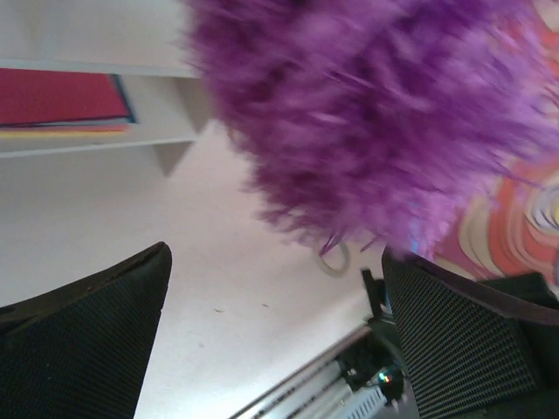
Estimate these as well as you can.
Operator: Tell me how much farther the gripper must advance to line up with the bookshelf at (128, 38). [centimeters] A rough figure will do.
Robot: 22 cm
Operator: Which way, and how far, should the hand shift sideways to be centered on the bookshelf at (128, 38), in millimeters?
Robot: 128 mm left
